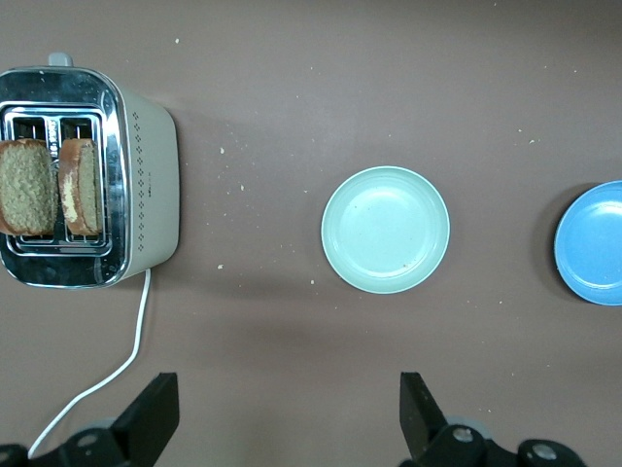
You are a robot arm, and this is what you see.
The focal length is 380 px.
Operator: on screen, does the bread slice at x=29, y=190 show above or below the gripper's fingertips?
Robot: Above
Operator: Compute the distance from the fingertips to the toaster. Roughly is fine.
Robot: Approximately 419 mm
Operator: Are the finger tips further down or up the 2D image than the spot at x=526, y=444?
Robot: Up
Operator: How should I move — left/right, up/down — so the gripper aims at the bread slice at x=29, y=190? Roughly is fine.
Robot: Left: 303 mm, up: 92 mm
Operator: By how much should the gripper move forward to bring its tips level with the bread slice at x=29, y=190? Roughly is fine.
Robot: Approximately 255 mm
